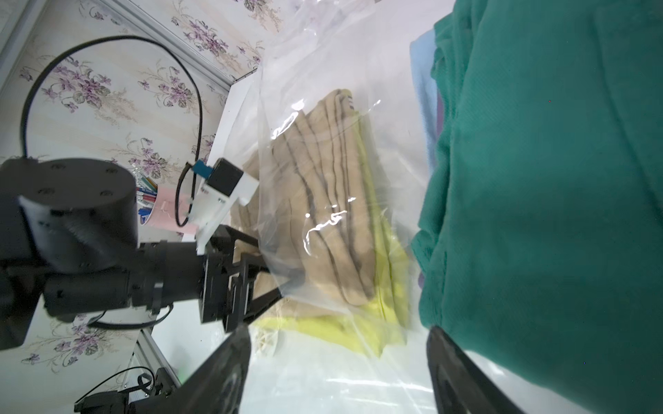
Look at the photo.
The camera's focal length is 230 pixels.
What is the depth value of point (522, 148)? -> 121 mm.
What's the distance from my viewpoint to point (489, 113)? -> 135 mm.
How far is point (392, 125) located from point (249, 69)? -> 594 mm.
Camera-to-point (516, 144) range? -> 123 mm.
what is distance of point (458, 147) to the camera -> 144 mm.
